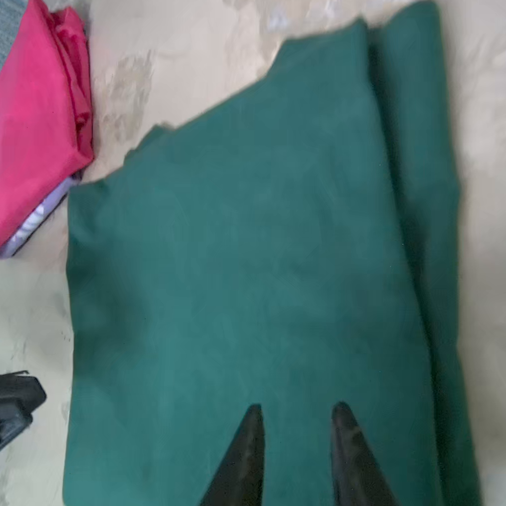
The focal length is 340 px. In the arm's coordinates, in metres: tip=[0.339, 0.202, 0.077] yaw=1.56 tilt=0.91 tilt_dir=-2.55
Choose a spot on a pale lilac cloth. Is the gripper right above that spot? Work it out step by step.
Pale lilac cloth: pixel (40, 218)
Where the gripper would land: (362, 397)
Offset right in the image: about -0.378 m
Offset up in the image: about 0.132 m
Image right, in the arm's axes = (cos(yaw), sin(yaw)) = (cos(1.56), sin(1.56)) = (0.011, 1.000)
Image up, in the arm's axes = (-sin(yaw), cos(yaw)) = (-1.000, 0.011)
Move = offset right * image right + offset up * image up = -0.378 * (0.011, 1.000) + 0.132 * (-1.000, 0.011) = (-0.136, -0.377) m
Target = tip + move = (0.339, 0.202) + (-0.136, -0.377) = (0.203, -0.175) m
Length of the move = sqrt((-0.136)^2 + (-0.377)^2) = 0.401 m
Lined up (within 0.02 m)? 0.401 >= 0.02, so no
